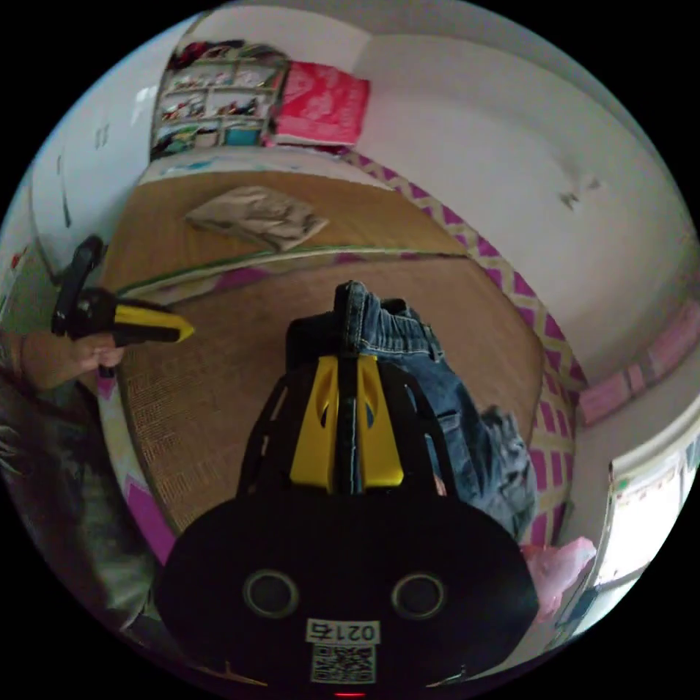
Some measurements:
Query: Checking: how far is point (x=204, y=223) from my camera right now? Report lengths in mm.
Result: 580 mm or so.
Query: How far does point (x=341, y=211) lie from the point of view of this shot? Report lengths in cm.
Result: I'd estimate 104.0 cm.
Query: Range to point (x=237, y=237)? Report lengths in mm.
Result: Close to 611 mm.
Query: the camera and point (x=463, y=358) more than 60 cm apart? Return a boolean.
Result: True
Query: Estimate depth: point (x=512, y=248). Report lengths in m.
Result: I'd say 1.441 m.
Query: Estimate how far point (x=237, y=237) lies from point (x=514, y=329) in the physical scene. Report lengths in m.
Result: 1.704 m or so.
